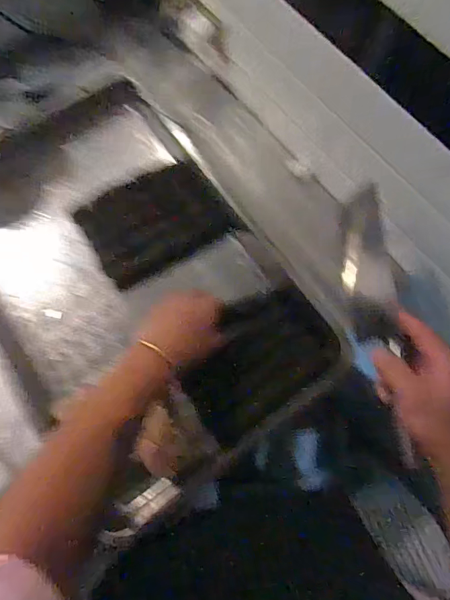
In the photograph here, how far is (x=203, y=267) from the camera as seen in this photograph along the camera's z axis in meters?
0.60

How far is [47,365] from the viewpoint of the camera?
22.53 inches

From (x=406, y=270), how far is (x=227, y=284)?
257mm

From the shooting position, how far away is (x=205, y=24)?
0.63 meters

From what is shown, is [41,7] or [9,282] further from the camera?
[41,7]

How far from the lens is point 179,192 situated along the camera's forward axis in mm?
613

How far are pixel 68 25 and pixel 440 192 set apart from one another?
66.6 cm

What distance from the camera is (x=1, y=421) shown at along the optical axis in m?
0.56

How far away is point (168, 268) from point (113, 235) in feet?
0.32

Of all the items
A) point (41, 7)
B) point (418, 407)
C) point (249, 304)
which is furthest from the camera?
point (41, 7)

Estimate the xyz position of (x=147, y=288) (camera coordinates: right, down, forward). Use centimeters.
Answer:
(-11.6, -1.7, 59.7)

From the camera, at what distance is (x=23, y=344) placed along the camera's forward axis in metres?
0.58

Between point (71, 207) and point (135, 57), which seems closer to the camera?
point (71, 207)

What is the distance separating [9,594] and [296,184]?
62.7 centimetres

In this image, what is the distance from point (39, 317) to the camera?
0.58m

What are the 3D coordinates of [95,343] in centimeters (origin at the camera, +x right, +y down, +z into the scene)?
(-18.9, 6.3, 58.1)

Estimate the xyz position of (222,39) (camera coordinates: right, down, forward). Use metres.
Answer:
(-0.004, -0.411, 0.633)

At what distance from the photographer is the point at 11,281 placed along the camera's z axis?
1.912 feet

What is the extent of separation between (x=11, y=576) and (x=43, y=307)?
0.39m

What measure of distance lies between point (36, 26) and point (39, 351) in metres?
0.54

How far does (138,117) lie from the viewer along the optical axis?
0.66m

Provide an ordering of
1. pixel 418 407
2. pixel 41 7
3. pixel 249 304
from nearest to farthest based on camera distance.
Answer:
pixel 418 407 → pixel 249 304 → pixel 41 7

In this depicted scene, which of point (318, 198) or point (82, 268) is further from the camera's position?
point (318, 198)
